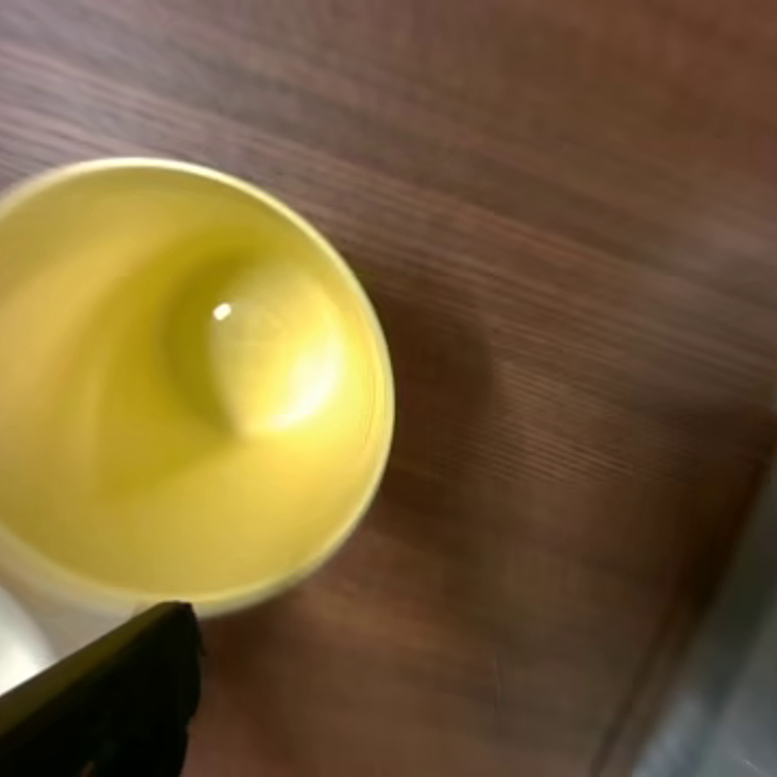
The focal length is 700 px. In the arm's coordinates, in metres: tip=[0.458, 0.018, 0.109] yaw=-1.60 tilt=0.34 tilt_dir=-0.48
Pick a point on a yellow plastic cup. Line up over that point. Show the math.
Yellow plastic cup: pixel (152, 376)
Going straight down, the gripper lands at: (432, 445)
Gap right in the image ≈ -0.074 m
Gap up in the image ≈ 0.023 m
Image right, in the arm's axes = (cos(yaw), sin(yaw)) = (cos(-1.60), sin(-1.60)) = (-0.029, -1.000)
Image up, in the arm's axes = (-sin(yaw), cos(yaw)) = (1.000, -0.029)
Move = gap right · image right + gap up · image up = -0.074 · (-0.029, -1.000) + 0.023 · (1.000, -0.029) = (0.025, 0.073) m
New position = tip + move = (0.458, 0.018) + (0.025, 0.073) = (0.483, 0.091) m
Distance to move = √(0.025² + 0.073²) = 0.077 m
Lined up already (within 0.02 m)? 0.077 ≥ 0.02, so no
